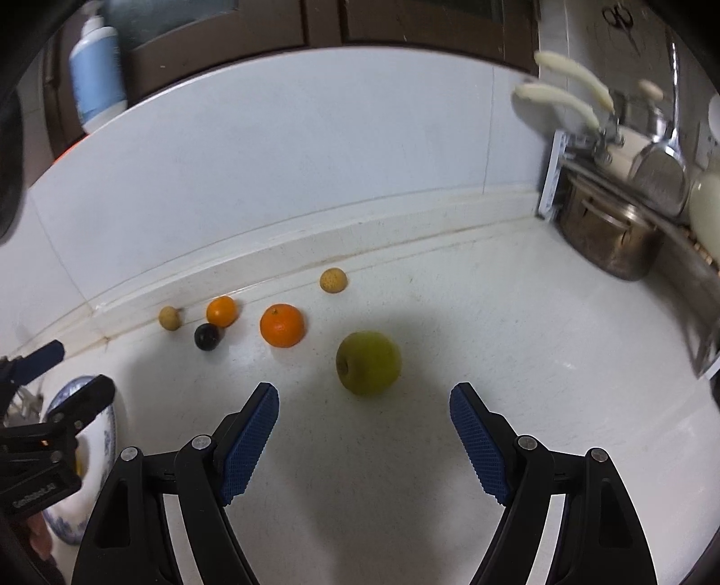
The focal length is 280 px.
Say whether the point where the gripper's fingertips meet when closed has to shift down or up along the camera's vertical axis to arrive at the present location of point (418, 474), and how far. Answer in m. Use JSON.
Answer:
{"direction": "down", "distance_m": 0.076}

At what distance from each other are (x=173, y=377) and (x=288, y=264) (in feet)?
0.596

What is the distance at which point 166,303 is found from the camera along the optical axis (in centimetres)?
27.9

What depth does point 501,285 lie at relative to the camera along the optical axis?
0.288 m

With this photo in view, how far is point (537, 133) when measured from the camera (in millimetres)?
304

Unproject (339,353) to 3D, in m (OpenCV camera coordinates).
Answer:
(-0.018, 0.032, 0.201)

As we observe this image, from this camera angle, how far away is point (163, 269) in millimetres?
263

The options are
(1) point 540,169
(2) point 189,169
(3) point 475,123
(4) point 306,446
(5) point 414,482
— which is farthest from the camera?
(1) point 540,169

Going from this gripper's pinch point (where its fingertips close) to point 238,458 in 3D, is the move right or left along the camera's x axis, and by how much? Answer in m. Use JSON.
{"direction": "left", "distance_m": 0.040}

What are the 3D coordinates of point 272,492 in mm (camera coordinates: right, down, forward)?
(-64, 129, 156)

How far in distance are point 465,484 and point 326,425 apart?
0.363ft

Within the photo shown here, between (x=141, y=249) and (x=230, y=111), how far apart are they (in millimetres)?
180

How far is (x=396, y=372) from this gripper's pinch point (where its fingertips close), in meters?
0.064

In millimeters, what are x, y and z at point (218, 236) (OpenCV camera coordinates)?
(-160, -81, 270)

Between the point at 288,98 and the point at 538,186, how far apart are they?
0.416 metres

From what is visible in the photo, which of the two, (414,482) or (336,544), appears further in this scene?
(414,482)

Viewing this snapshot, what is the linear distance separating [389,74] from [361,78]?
3.1 centimetres

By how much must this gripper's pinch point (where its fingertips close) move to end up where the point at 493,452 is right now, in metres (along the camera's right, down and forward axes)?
(0.038, 0.007, -0.060)

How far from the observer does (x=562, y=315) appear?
24.9cm

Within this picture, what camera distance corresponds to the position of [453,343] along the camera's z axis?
239 millimetres

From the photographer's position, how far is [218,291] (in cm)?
29.8

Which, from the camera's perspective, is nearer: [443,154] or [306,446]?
[306,446]

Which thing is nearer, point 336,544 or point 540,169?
point 336,544

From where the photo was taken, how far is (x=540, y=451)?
6.4 centimetres

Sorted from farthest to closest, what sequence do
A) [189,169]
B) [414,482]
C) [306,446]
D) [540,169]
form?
[540,169], [189,169], [306,446], [414,482]

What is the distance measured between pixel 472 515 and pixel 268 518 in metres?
0.137

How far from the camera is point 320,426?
192mm
